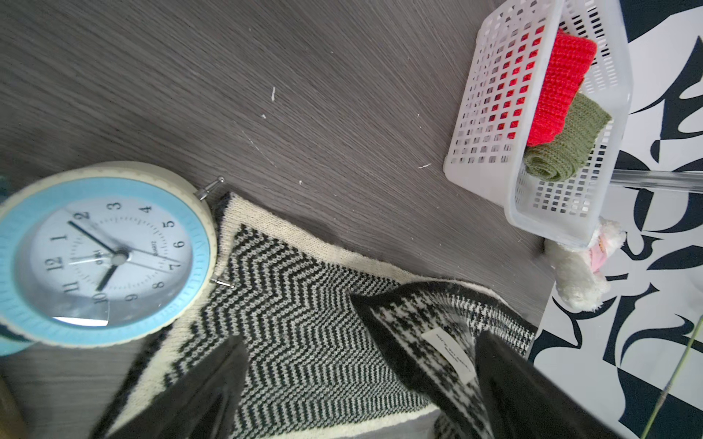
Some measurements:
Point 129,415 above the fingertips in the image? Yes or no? No
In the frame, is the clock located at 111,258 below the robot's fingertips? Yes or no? No
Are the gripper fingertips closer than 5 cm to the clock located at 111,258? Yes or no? No
